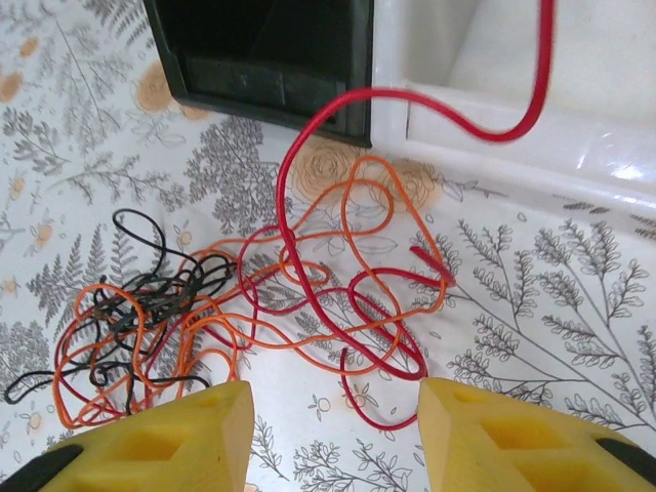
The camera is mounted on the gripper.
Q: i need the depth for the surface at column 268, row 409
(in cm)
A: Close to 18.4 centimetres.
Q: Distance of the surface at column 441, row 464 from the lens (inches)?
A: Its depth is about 3.0 inches.
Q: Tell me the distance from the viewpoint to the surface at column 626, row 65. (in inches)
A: 6.3 inches, roughly.
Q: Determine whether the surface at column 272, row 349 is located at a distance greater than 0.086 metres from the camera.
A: Yes.
